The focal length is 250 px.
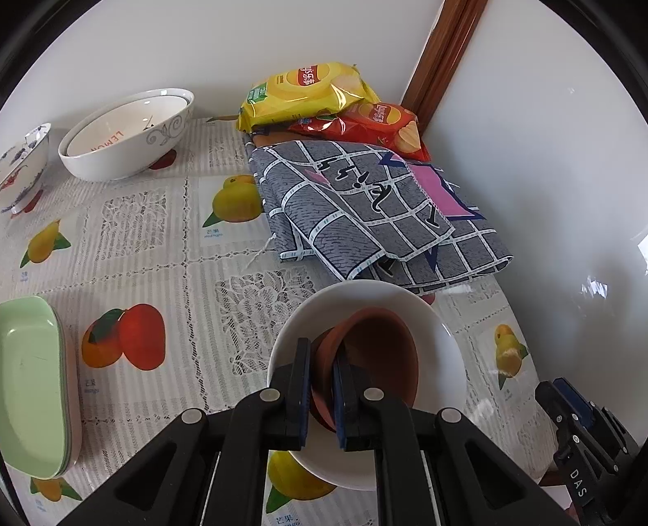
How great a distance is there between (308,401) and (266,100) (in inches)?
13.07

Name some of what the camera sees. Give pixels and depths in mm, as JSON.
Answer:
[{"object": "brown bowl", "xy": [377, 358], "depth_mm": 135}, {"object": "white bowl", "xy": [442, 350], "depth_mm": 146}]

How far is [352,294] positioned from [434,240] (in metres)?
0.134

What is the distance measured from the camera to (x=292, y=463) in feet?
0.417

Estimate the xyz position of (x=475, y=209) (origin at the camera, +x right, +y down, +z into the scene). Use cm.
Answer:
(19.9, -7.4, 28.5)

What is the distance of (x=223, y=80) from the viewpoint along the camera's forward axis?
0.316 metres

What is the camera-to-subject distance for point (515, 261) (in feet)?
1.172

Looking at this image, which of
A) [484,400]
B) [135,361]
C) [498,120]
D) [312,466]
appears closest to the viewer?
[312,466]

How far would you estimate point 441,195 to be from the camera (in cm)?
27.7

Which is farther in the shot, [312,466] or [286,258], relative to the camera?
[286,258]

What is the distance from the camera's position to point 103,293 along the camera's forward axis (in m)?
0.152

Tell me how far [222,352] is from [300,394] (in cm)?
10.7

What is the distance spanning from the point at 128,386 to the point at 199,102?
1.391 ft

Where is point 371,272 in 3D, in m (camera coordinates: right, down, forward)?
(0.038, 0.007, 0.200)

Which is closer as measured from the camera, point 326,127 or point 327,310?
point 327,310

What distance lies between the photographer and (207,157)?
27.5 centimetres

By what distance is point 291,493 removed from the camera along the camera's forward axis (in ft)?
0.371

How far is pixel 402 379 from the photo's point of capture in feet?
0.419
